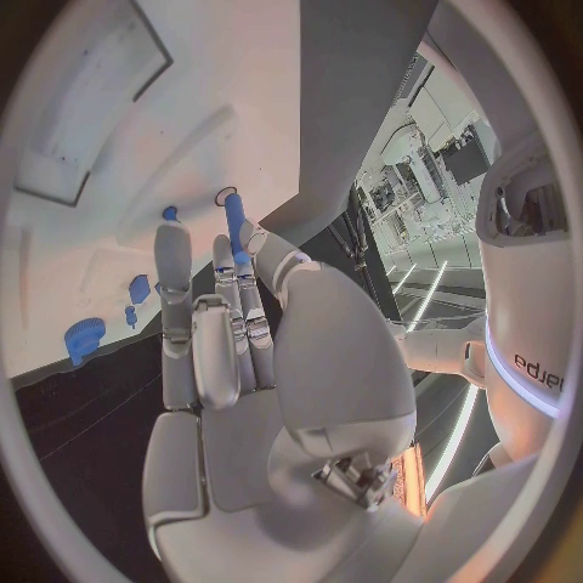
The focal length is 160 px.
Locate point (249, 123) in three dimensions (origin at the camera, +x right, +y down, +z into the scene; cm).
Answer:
(-2.4, -9.0, 8.6)

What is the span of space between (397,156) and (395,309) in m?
1.754

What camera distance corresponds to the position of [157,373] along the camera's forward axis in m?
0.660

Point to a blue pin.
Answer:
(233, 226)

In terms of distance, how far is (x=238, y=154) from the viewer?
10.5cm

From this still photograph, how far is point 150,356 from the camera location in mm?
658

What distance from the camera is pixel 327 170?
0.710ft

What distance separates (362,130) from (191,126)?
20.6 cm

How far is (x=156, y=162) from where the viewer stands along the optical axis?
6.4cm

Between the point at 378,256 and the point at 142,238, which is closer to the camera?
the point at 142,238

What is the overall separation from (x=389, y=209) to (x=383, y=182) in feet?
1.530

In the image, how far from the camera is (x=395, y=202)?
2721 mm

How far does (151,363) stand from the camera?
64.9cm

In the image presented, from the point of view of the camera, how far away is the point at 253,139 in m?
0.100

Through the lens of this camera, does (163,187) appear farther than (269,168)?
No

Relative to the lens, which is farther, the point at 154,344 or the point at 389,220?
the point at 389,220

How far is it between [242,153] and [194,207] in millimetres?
52

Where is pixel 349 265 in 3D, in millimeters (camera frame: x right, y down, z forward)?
(260, -86, 649)
